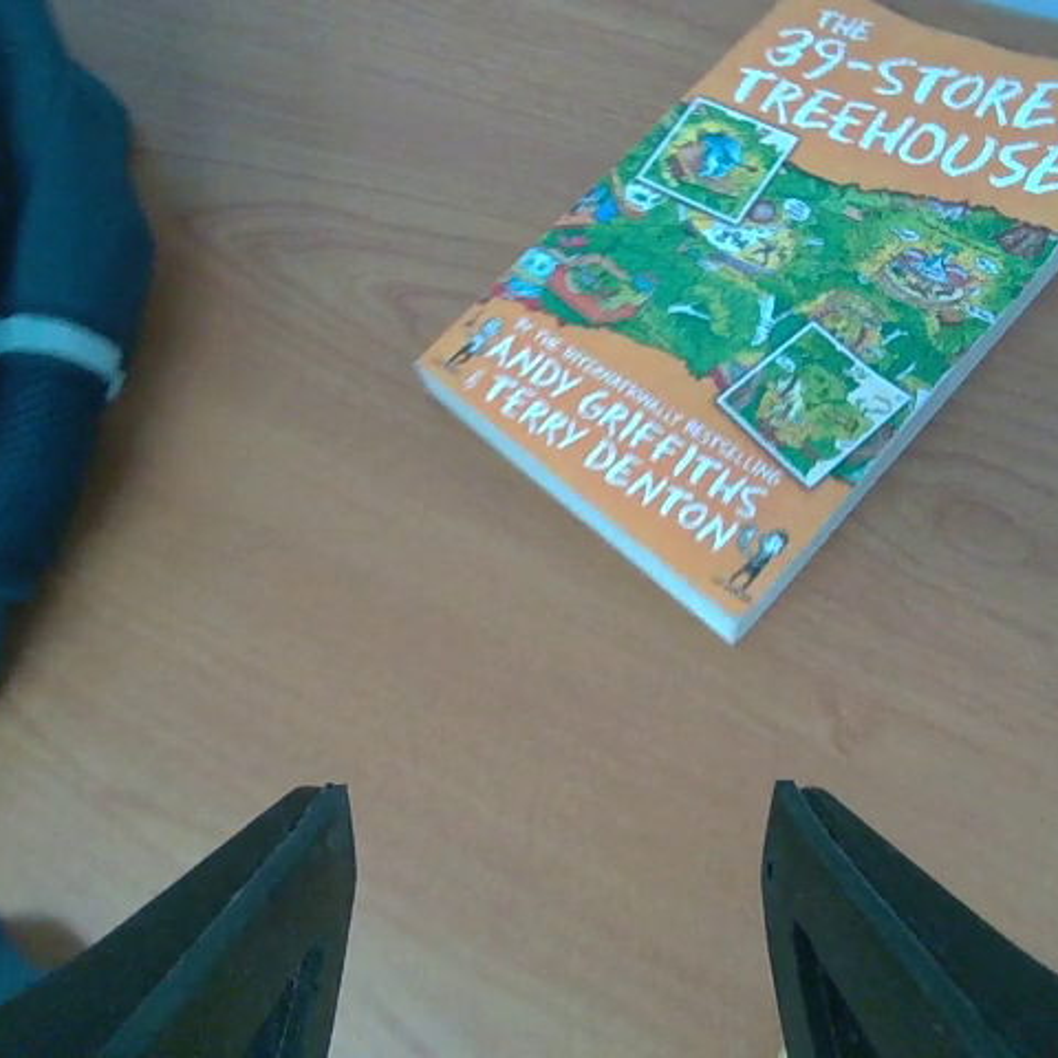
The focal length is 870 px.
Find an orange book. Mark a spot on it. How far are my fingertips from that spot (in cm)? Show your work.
Where the fingertips would meet: at (557, 833), depth ≈ 9.5 cm
Orange book: at (836, 309), depth ≈ 25.3 cm
Forward = object depth - fingertip depth = 25.3 - 9.5 = 15.8 cm
Right of the fingertips ≈ 8.4 cm
Down from the fingertips ≈ -9.8 cm
Straight-line distance = √(forward² + right² + down²) = √(15.8² + 8.4² + (-9.8)²) = 20.4 cm
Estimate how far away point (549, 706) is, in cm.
25.5
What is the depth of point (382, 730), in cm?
26.0
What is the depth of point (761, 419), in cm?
24.6
